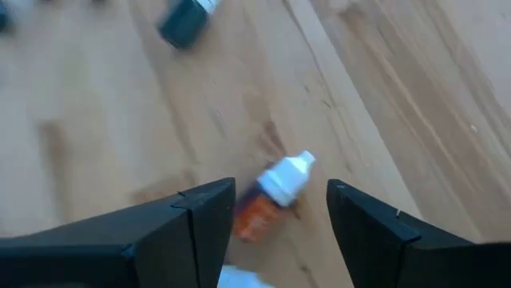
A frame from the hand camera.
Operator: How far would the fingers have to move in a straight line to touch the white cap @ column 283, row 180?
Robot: 4 mm
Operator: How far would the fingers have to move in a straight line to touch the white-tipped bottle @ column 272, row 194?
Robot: 6 mm
